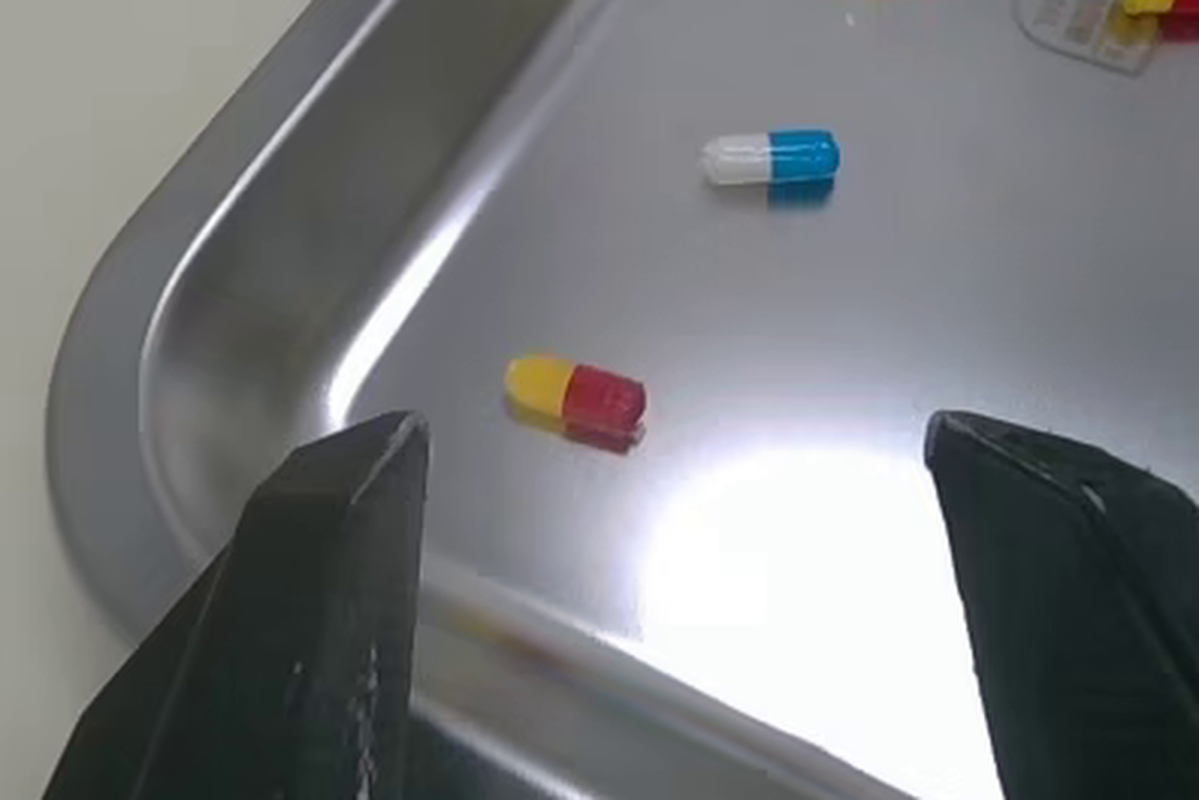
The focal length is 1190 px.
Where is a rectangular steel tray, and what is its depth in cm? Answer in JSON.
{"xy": [705, 720], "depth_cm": 13.0}
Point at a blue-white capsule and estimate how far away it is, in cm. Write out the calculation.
Pixel: (792, 155)
Opposite edges: (702, 156), (838, 156)
Apparent size = 838 - 702 = 136 px
Actual size ≈ 1.9 cm
Depth = focal length · actual size / apparent size = 1190 · 1.9 / 136 = 16.6 cm
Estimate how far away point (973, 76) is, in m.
0.182
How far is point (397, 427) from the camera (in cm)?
10.6
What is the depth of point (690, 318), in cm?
16.1
